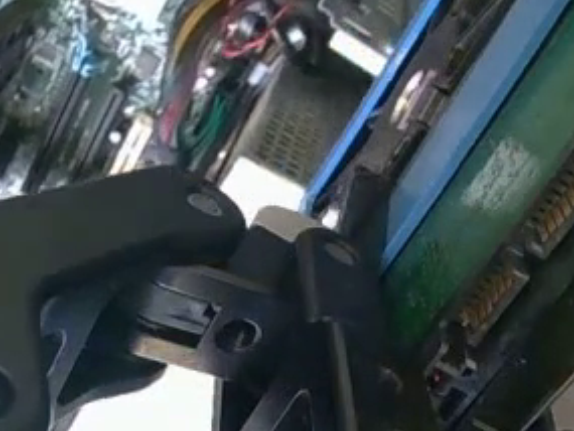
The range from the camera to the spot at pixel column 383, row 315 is 10.6 cm.
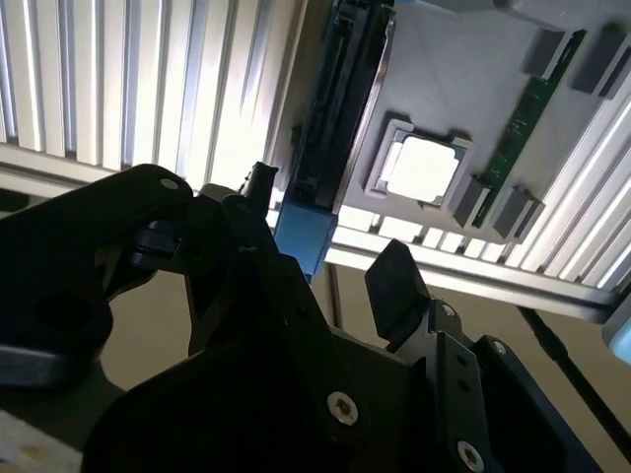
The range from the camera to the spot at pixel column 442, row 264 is 34.6 cm.
